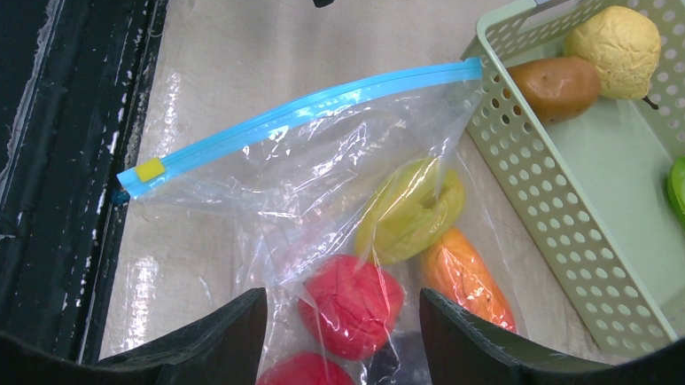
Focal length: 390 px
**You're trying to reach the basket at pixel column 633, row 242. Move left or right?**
right

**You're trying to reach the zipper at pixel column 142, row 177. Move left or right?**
left

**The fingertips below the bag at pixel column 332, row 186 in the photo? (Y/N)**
Y

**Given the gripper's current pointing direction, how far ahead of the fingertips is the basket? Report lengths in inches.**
5.8

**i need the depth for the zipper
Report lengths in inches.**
8.6

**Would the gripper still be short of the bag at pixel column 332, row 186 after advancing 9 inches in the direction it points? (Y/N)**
N

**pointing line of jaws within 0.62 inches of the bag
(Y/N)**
N

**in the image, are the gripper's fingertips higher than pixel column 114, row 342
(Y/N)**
Y

